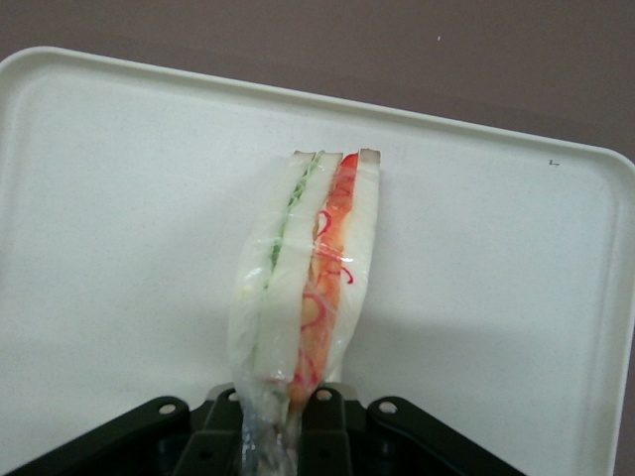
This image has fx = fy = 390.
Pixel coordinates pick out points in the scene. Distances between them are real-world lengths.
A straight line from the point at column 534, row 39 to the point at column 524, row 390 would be 21 centimeters long.
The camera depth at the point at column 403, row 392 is 22 centimeters.
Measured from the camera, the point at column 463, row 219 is 23 centimeters away.
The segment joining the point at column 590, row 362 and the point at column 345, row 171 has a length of 19 centimeters.
